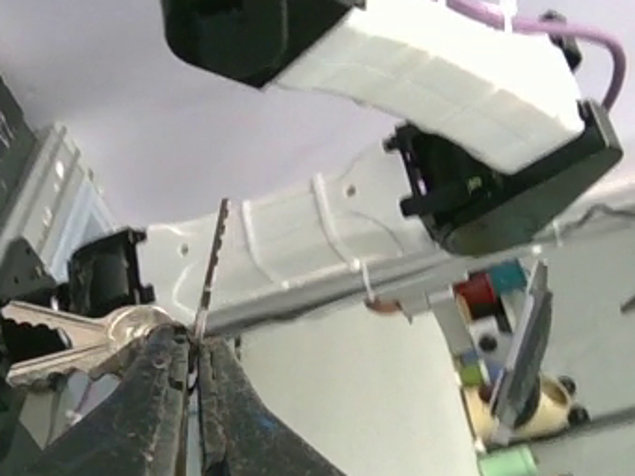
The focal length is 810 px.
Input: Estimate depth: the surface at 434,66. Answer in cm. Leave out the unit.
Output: 36.9
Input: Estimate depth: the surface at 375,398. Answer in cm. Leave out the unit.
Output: 312.7
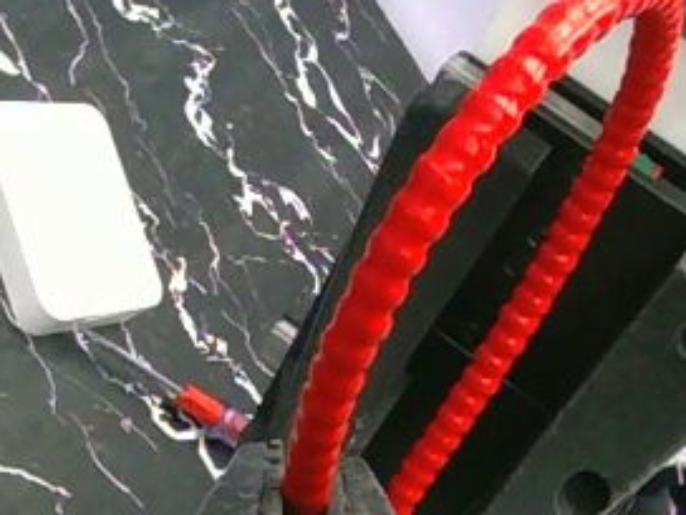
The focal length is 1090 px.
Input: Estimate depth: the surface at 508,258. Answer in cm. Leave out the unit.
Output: 19.0
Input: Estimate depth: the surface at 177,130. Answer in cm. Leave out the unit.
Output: 60.2
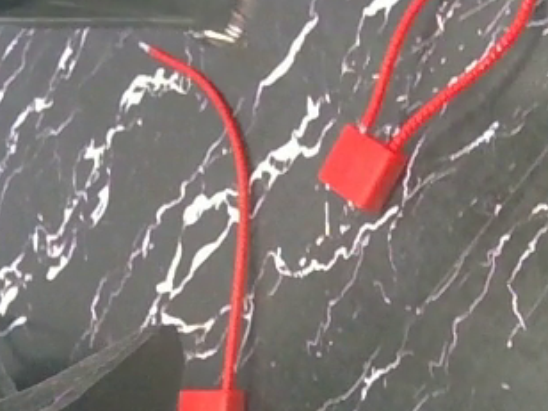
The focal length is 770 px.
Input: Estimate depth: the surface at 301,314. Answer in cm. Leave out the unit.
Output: 39.1
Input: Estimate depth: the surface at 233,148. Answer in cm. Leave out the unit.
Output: 44.1
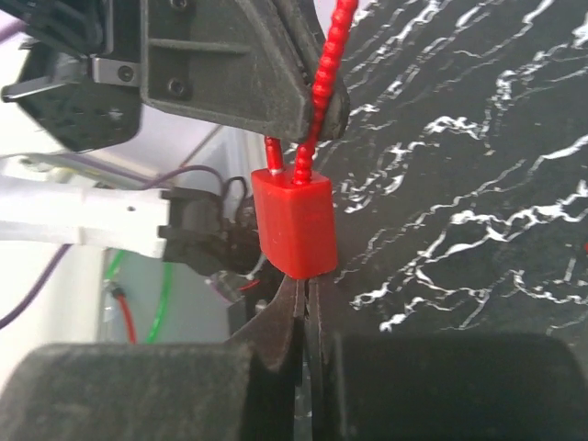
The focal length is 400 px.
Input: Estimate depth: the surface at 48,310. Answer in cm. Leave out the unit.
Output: 204.6
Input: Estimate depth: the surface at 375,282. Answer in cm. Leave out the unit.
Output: 40.0
